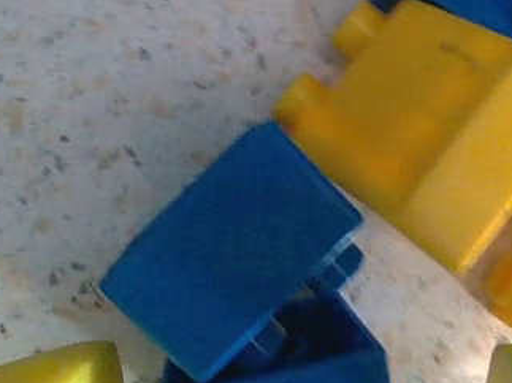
### If you kept only the pixel columns with index above width / 2, would the yellow lego located at column 444, row 119 still be visible?
yes

### If this photo were rotated 90 degrees counterclockwise, would the small blue brick located at column 260, row 228 be above or below the yellow lego located at column 444, row 119?
below

